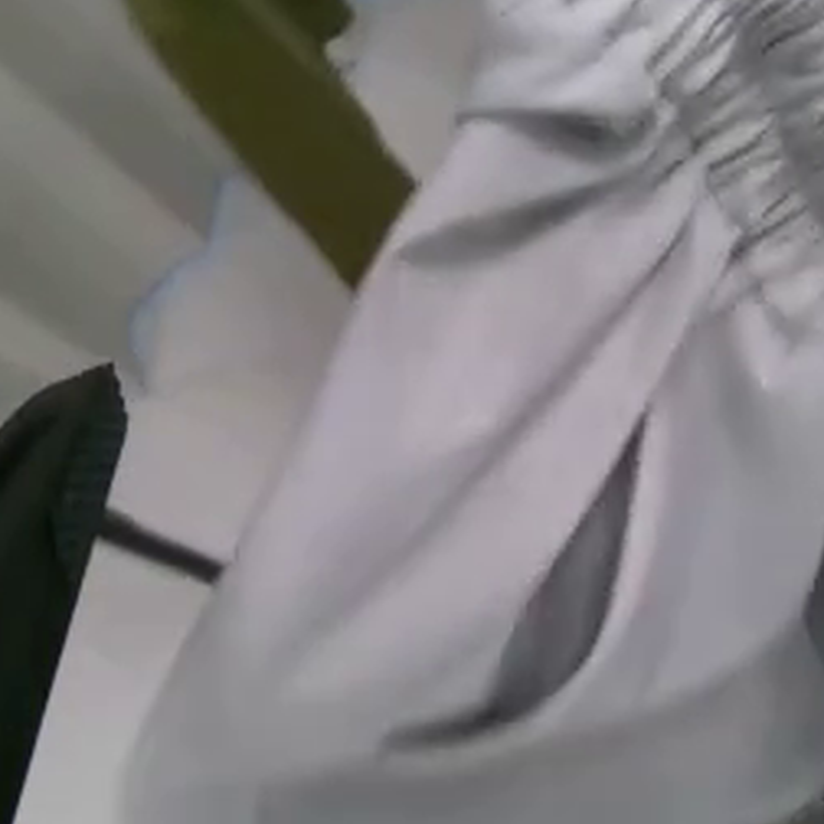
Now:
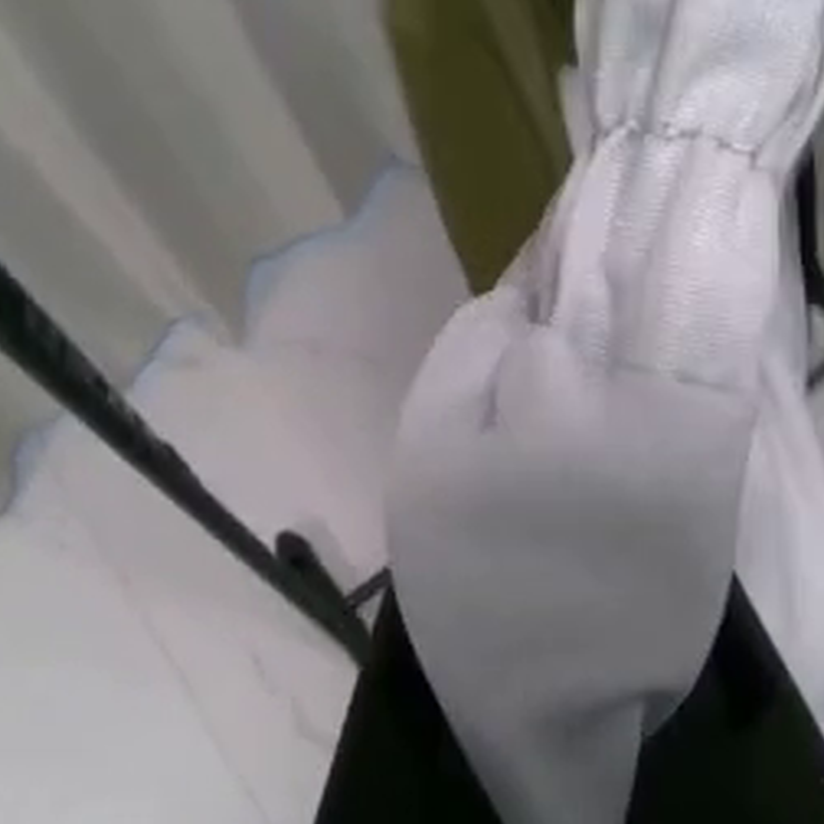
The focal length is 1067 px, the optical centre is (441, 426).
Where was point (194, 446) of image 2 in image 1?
[139, 503]
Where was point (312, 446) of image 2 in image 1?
[248, 462]
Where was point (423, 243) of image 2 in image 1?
[283, 238]
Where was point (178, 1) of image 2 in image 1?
out of view
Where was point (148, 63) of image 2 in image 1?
out of view
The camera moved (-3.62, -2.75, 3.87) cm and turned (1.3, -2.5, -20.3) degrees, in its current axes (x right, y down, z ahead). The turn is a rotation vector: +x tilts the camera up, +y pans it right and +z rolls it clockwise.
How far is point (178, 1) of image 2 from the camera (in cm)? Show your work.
Match in image 1: out of view, so can't triangulate
Estimated depth ≈ 122.6 cm
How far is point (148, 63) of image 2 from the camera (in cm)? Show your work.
Match in image 1: out of view, so can't triangulate
Estimated depth ≈ 127.2 cm
